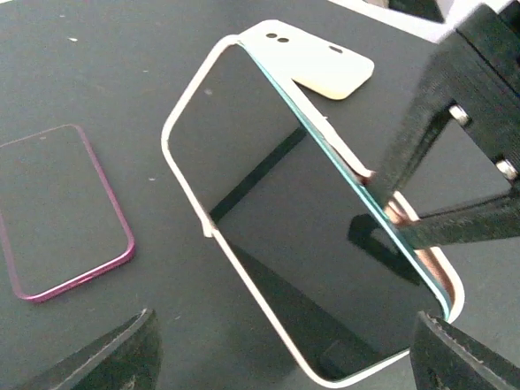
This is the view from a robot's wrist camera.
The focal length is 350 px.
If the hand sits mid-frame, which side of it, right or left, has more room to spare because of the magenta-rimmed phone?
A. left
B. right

B

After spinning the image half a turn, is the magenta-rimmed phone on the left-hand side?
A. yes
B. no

B

